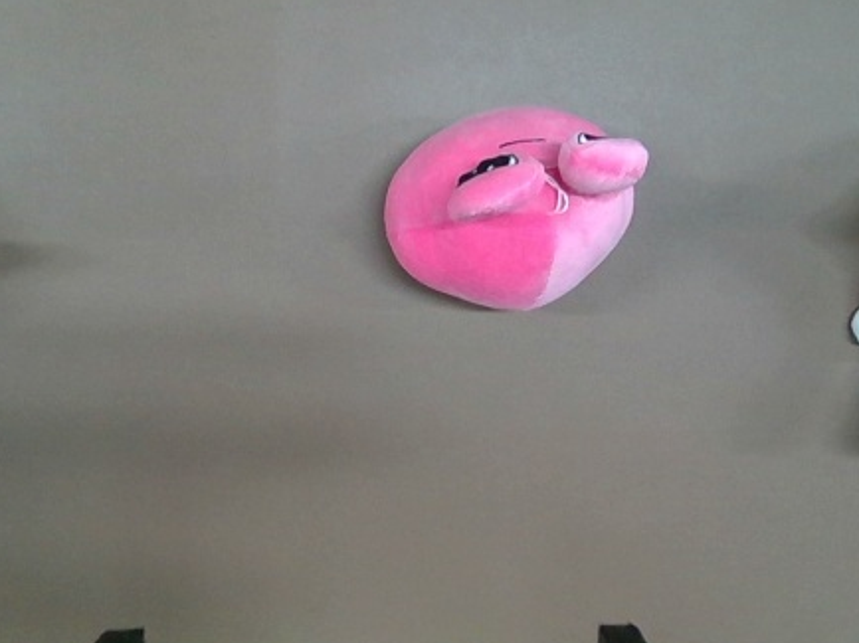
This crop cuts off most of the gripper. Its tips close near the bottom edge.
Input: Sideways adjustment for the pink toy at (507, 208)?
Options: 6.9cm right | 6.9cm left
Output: 6.9cm right
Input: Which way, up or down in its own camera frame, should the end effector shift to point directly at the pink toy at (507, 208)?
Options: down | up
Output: up
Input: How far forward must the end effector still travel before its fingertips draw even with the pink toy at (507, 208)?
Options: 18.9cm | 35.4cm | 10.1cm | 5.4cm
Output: 35.4cm
